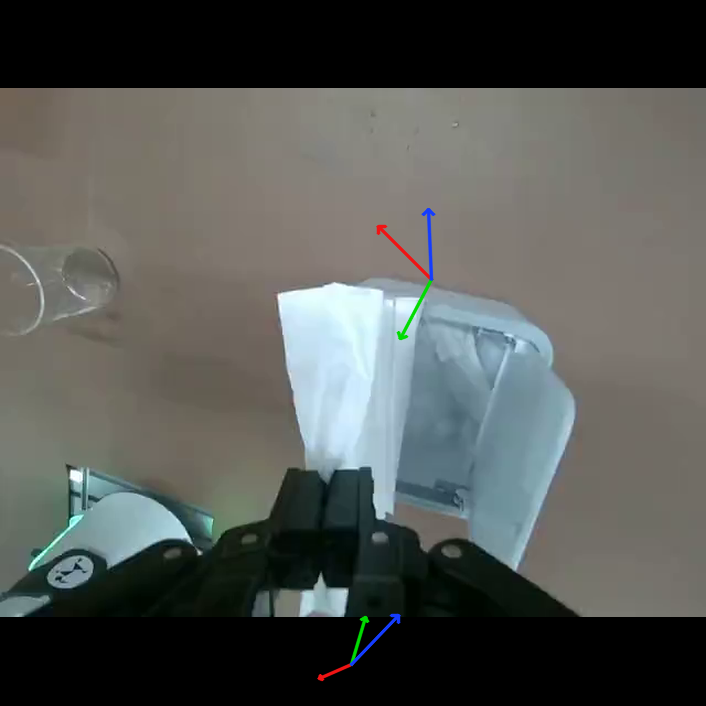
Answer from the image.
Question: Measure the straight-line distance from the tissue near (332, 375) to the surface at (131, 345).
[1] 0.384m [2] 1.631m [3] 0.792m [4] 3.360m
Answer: 1

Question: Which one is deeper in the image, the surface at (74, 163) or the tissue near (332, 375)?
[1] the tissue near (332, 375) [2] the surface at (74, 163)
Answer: 2

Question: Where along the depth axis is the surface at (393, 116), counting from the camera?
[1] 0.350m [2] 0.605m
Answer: 1

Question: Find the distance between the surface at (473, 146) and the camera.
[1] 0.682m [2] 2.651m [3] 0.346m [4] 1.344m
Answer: 3

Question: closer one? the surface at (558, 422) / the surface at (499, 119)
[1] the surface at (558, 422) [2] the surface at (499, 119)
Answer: 1

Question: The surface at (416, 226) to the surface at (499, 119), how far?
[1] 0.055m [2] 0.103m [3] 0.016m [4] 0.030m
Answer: 2

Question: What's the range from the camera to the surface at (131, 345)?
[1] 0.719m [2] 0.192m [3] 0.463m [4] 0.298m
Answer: 3

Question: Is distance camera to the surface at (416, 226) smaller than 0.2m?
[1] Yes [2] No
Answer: 2

